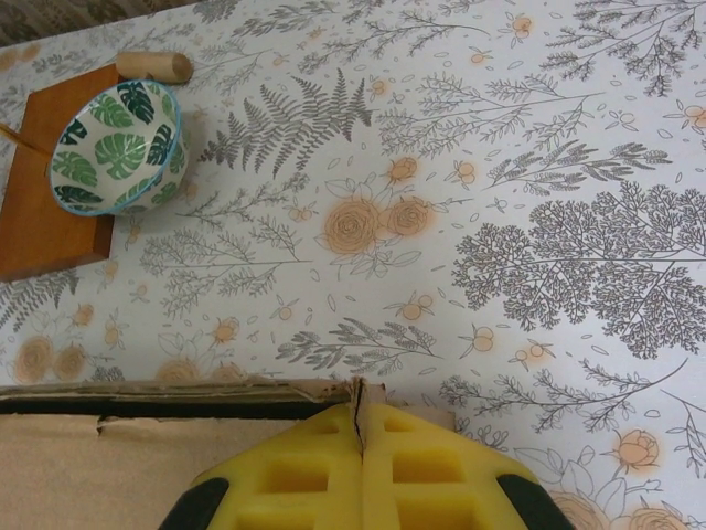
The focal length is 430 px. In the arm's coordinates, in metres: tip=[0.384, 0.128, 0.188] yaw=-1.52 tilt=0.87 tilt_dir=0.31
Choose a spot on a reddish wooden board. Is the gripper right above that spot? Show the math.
Reddish wooden board: pixel (45, 240)
Going straight down, the gripper lands at: (447, 435)
Gap right in the picture ≈ -0.329 m
Gap up in the picture ≈ 0.165 m
Picture right, in the arm's axes = (cos(yaw), sin(yaw)) = (cos(-1.52), sin(-1.52)) = (0.051, -0.999)
Picture up, in the arm's axes = (-sin(yaw), cos(yaw)) = (0.999, 0.051)
Move = gap right × picture right + gap up × picture up = -0.329 × (0.051, -0.999) + 0.165 × (0.999, 0.051) = (0.148, 0.337) m
New position = tip + move = (0.384, 0.128) + (0.148, 0.337) = (0.532, 0.465) m
Length of the move = √(0.148² + 0.337²) = 0.368 m
Lined up (within 0.02 m)? 0.368 ≥ 0.02, so no
